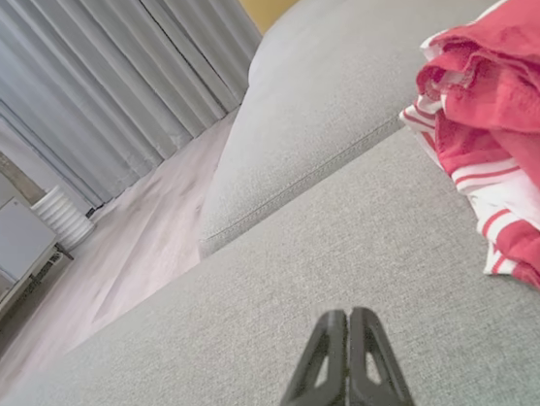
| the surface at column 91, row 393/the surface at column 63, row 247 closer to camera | the surface at column 91, row 393 |
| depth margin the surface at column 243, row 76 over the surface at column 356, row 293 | 3.40 metres |
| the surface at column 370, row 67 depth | 0.68 metres |
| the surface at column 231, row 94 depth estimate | 3.70 metres |
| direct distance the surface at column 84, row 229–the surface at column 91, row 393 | 3.21 metres |
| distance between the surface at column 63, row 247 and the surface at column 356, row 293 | 3.20 metres |
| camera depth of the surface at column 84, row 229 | 3.39 metres |
